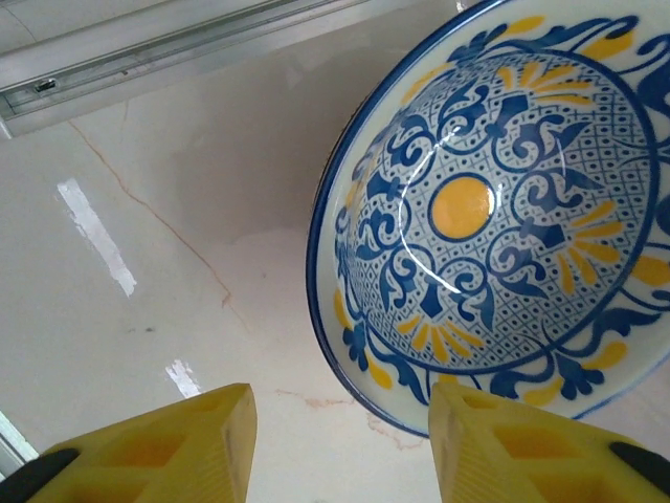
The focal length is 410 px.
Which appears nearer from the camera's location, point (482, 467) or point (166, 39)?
point (482, 467)

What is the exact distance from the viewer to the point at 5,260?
145 millimetres

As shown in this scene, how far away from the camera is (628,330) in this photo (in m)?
0.129

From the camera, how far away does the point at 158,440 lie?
72 mm

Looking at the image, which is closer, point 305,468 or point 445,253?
point 445,253

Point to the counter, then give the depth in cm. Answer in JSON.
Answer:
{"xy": [156, 262], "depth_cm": 15.7}

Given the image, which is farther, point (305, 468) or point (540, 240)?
point (305, 468)

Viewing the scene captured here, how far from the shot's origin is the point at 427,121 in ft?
0.412

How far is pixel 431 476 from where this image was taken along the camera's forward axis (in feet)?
0.755

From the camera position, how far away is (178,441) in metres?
0.070

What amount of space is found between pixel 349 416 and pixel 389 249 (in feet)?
0.343

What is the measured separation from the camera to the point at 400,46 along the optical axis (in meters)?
0.148

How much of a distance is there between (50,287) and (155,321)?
39 millimetres

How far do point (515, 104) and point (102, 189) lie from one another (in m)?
0.141

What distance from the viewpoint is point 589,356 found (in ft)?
0.434

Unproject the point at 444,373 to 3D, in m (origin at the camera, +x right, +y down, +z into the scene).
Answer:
(0.036, 0.040, 0.135)

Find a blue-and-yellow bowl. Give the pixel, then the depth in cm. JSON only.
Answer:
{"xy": [492, 210], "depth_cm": 14.6}

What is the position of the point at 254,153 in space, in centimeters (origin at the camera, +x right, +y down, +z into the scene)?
(-3.0, -3.6, 15.1)
